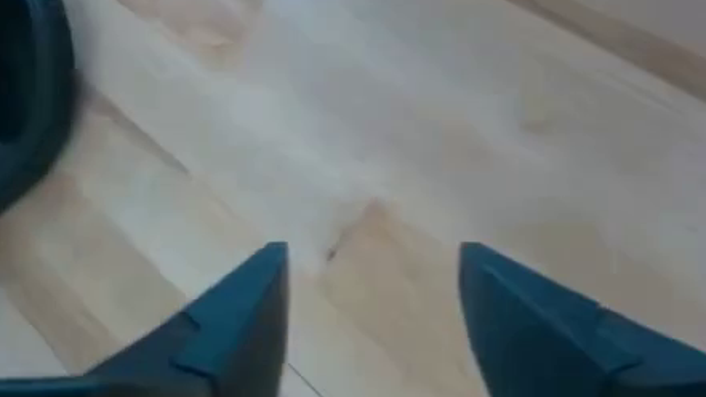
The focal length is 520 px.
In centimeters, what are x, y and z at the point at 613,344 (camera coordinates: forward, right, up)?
(6.7, 3.3, -1.8)

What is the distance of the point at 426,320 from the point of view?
19.7cm

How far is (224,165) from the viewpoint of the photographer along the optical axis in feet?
0.762

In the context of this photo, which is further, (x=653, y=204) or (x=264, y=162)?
(x=264, y=162)

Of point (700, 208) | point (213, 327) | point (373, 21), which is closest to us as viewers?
point (213, 327)

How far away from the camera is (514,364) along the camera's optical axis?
0.276 ft

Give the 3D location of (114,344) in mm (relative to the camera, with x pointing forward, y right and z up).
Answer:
(251, -116, -71)

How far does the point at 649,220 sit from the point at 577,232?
0.073 feet

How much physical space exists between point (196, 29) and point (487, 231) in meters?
0.161

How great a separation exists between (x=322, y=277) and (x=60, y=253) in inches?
5.90

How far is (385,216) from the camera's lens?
20.4 cm

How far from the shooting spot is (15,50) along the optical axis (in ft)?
0.839

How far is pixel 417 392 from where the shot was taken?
197 mm

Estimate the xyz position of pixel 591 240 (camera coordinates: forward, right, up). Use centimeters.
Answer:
(17.8, 8.0, -1.4)

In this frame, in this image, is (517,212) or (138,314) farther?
(138,314)

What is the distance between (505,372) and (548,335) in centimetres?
1.7

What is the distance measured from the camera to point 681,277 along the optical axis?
16.8 cm

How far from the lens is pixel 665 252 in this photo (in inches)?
6.70

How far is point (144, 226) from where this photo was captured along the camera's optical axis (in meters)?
0.247

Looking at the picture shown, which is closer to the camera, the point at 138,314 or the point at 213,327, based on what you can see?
the point at 213,327

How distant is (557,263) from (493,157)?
43mm

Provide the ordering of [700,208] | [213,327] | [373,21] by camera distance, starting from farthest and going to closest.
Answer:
[373,21]
[700,208]
[213,327]
